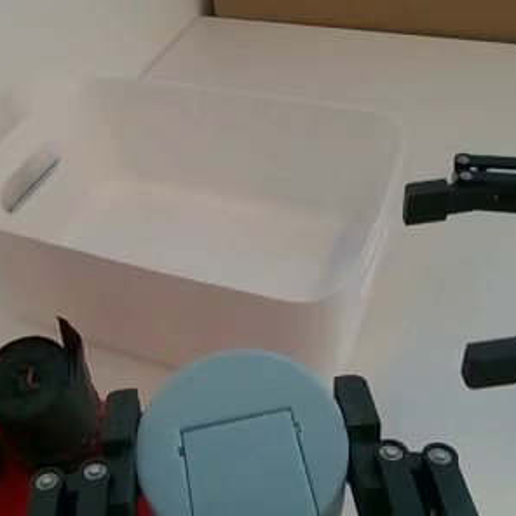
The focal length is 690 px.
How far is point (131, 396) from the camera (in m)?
0.18
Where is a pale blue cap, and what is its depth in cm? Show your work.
Location: (234, 447)
Opposite edges: (136, 461), (348, 442)
Apparent size = √((348 − 136)² + (461 − 442)²) = 213 px
Actual size ≈ 5.1 cm
Distance = focal length × actual size ÷ apparent size = 690 × 5.1 ÷ 213 = 16.5 cm
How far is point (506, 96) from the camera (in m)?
0.71
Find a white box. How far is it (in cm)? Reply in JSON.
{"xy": [192, 215], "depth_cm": 61.9}
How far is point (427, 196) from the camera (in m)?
0.29
